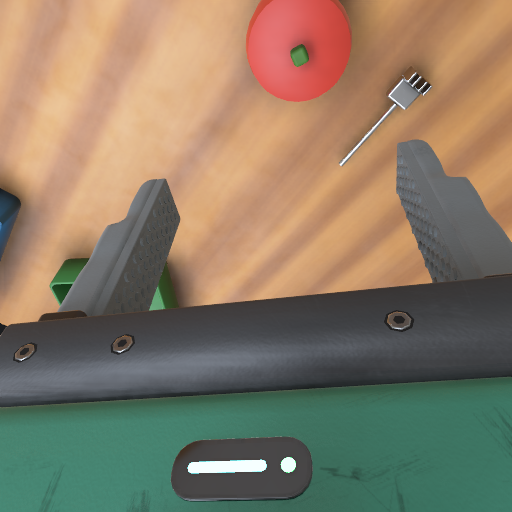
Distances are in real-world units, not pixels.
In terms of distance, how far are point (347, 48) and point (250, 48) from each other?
0.07 meters

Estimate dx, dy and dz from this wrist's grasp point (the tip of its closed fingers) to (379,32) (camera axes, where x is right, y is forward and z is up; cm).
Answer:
(10.0, 20.8, 17.0)

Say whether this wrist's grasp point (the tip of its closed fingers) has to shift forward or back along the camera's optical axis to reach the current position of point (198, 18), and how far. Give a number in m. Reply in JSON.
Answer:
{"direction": "forward", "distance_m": 0.208}

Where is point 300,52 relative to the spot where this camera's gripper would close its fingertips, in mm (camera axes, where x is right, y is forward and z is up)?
(23, 146, 122)

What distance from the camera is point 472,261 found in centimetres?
9.5

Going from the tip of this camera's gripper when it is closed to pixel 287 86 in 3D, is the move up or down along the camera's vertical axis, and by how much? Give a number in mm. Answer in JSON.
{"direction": "up", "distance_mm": 109}

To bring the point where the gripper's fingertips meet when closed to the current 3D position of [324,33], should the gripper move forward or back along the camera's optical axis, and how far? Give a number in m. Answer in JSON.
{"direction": "forward", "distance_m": 0.150}

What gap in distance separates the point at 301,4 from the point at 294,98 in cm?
6.9

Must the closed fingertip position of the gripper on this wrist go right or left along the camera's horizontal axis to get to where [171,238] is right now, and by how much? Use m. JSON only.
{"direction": "left", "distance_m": 0.042}

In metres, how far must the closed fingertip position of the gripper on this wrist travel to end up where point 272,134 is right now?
0.29

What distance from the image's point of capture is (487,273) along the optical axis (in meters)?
0.09

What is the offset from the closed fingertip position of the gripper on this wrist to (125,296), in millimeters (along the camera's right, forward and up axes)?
(-47, -43, -40)

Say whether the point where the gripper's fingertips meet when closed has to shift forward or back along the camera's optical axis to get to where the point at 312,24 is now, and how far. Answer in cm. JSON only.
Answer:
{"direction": "forward", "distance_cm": 14.7}

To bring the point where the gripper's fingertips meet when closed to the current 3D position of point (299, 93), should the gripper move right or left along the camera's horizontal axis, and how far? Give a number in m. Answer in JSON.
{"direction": "right", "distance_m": 0.026}

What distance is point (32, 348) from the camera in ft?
0.27

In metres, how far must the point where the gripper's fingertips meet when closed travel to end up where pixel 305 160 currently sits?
0.30

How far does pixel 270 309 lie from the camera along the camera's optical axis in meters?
0.08

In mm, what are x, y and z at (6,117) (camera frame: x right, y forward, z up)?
(-261, 437, 145)

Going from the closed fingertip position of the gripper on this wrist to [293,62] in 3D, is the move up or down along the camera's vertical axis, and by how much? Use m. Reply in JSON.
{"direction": "up", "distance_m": 0.118}

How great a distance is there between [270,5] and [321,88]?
7.3 cm
